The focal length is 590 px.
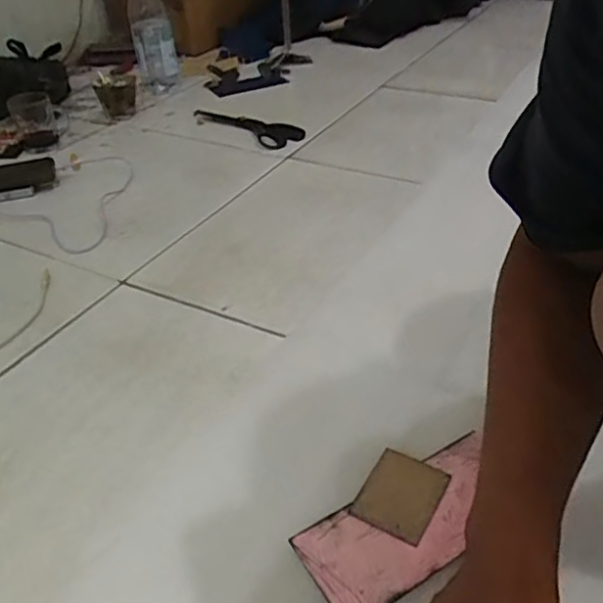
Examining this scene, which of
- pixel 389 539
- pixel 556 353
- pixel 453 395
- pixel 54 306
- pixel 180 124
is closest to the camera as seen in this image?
pixel 556 353

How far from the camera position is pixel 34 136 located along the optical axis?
101.9 cm

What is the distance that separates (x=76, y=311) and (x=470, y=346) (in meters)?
0.429

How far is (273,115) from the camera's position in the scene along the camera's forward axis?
125.4 cm

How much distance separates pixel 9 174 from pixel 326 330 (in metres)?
0.594

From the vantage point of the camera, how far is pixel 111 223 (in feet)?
2.661

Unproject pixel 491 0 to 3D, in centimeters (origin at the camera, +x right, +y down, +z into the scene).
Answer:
(57.1, -90.2, 177.5)

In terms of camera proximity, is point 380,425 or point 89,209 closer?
point 380,425

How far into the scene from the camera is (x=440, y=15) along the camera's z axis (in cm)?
171.8

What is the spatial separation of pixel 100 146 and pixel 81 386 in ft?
1.934

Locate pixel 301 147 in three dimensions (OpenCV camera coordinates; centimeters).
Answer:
(0.1, -26.6, 102.2)

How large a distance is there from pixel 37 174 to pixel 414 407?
688 mm

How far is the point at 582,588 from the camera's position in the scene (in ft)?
1.328

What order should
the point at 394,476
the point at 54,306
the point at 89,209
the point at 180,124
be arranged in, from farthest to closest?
the point at 180,124 → the point at 89,209 → the point at 54,306 → the point at 394,476

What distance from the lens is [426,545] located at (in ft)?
1.407

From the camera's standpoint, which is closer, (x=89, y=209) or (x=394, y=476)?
(x=394, y=476)

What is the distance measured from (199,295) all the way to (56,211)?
0.975 feet

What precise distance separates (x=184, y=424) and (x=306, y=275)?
259mm

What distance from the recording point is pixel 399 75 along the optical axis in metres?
1.298

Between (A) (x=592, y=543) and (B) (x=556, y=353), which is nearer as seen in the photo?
(B) (x=556, y=353)

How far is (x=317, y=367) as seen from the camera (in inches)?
22.72

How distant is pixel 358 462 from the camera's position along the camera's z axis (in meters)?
0.486

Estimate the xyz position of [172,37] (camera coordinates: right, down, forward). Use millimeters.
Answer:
(-275, -563, 1265)
